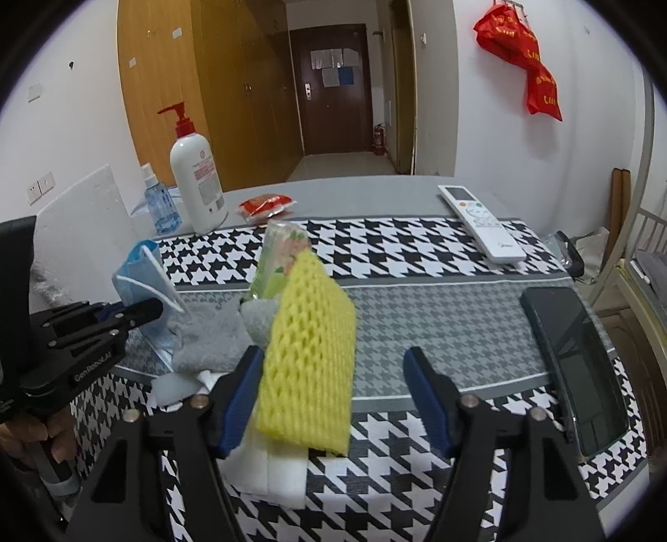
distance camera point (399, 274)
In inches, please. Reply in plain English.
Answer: The range from the camera to point (399, 274) is 9.2 inches.
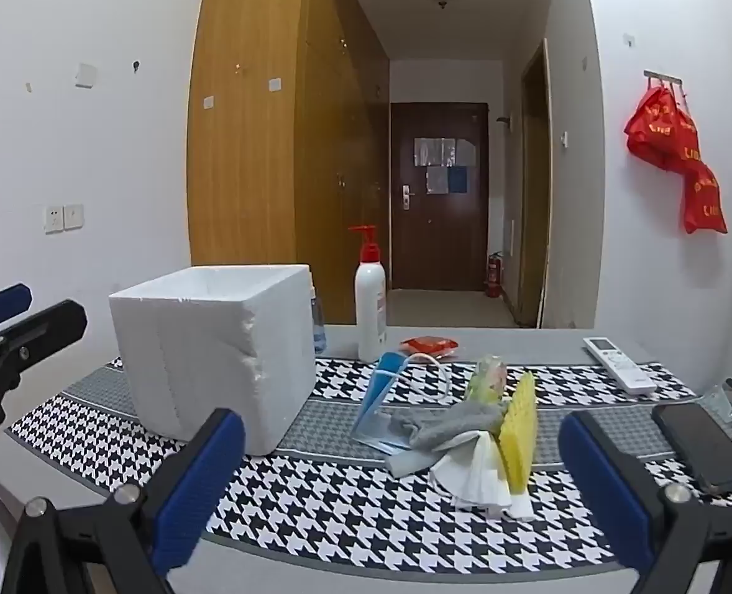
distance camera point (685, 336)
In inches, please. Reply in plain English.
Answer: The range from the camera to point (685, 336) is 48.4 inches.
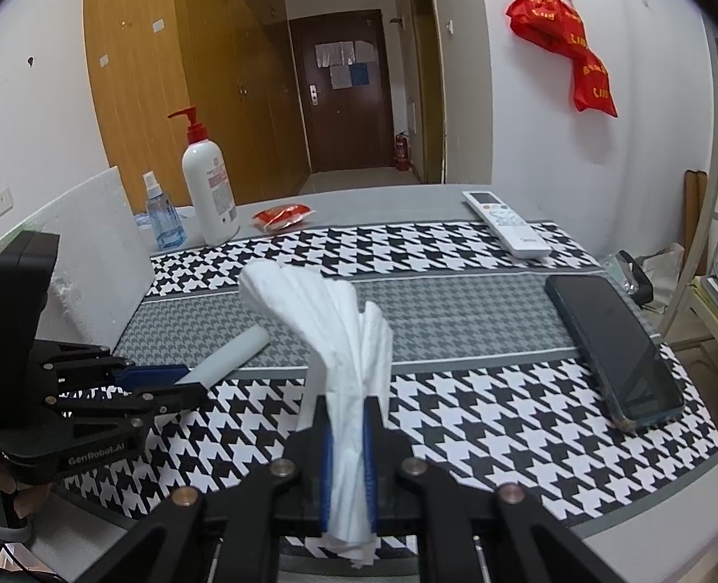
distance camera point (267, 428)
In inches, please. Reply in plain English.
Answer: The range from the camera to point (267, 428) is 6.9 inches.
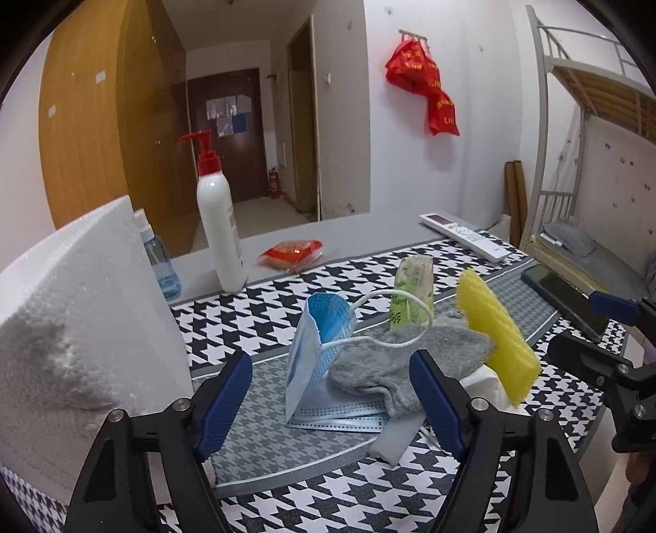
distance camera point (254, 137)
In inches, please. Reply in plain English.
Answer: The range from the camera to point (254, 137) is 119.5 inches.
